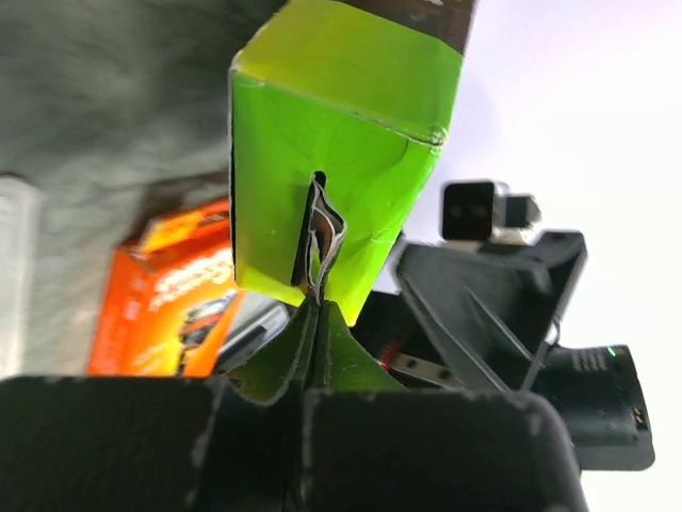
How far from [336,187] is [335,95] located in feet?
0.089

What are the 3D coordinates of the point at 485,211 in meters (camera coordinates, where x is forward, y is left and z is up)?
(0.276, -0.096, 0.031)

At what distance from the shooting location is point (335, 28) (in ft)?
0.406

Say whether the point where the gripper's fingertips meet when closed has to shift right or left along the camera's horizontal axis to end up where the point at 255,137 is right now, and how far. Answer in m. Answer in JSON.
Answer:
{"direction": "left", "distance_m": 0.019}

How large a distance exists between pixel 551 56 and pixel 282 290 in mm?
427

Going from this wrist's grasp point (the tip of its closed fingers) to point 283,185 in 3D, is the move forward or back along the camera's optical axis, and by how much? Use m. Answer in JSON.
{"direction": "back", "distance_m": 0.019}

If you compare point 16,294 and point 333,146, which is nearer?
point 333,146

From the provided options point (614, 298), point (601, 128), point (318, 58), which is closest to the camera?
point (318, 58)

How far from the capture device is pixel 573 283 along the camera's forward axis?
7.92 inches

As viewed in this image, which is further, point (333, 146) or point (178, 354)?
point (178, 354)

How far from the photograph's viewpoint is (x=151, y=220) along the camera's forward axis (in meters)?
0.202

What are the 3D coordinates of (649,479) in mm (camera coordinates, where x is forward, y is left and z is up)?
(544, -408, -291)

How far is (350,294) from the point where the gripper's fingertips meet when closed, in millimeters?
11

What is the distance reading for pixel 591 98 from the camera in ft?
1.411

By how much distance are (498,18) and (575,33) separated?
79 millimetres

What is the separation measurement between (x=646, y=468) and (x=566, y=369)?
71 mm

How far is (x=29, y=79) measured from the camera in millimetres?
118

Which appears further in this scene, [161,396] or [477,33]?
[477,33]

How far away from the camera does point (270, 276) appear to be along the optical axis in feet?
0.526

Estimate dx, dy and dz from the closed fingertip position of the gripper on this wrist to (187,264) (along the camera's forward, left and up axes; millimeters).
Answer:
(58, 70, 15)

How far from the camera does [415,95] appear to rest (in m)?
0.116

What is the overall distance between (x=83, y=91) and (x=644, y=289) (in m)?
0.553

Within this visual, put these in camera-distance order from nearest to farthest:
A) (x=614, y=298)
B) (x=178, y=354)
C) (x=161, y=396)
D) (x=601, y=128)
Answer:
(x=161, y=396), (x=178, y=354), (x=601, y=128), (x=614, y=298)

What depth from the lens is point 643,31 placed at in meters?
0.395

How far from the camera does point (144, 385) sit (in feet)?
0.108

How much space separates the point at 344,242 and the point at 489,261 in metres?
0.072

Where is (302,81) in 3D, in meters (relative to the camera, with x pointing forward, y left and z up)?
(0.111, 0.010, 0.047)
